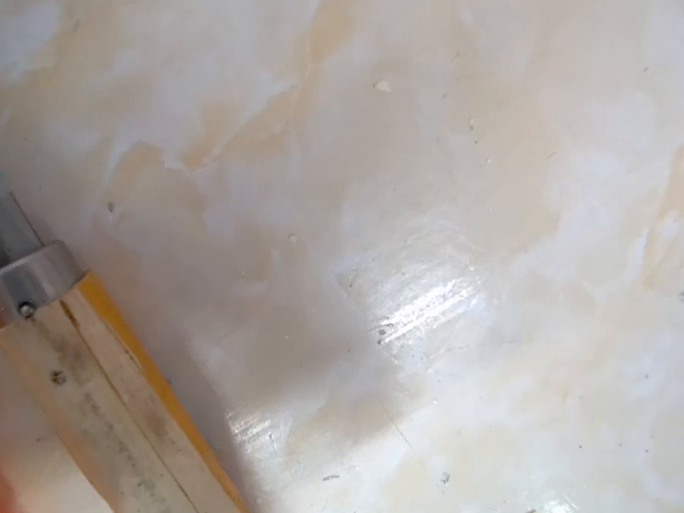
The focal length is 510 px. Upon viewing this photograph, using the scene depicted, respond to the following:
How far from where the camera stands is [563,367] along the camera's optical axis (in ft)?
0.452

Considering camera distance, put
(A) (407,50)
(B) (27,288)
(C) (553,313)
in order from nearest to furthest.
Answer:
(B) (27,288) < (A) (407,50) < (C) (553,313)

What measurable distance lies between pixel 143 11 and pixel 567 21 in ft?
0.292

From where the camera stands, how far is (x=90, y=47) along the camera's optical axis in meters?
0.095

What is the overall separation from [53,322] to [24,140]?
3.4 cm

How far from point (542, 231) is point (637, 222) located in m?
0.027

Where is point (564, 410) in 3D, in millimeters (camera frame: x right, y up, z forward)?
(61, -40, 141)

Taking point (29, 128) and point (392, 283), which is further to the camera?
point (392, 283)

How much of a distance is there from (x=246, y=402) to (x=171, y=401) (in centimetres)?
2.1

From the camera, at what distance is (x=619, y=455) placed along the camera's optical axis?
0.490ft

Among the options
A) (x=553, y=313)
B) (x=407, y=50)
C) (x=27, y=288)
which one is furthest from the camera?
(x=553, y=313)

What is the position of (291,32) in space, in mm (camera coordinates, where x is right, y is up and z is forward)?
(-11, 41, 104)

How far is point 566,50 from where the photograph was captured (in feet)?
0.392

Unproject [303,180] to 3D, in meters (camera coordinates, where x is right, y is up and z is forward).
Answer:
(-0.009, 0.015, 0.110)

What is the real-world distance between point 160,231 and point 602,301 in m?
0.111

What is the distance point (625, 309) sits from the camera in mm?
139

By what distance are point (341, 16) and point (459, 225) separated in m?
0.050

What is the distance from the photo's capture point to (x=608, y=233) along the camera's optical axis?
132 millimetres

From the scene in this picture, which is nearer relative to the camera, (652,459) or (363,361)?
(363,361)

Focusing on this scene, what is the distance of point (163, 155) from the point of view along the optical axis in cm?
10.2

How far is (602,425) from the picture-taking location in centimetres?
14.5

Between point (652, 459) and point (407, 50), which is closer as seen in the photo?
point (407, 50)

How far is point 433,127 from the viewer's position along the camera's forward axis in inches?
4.55
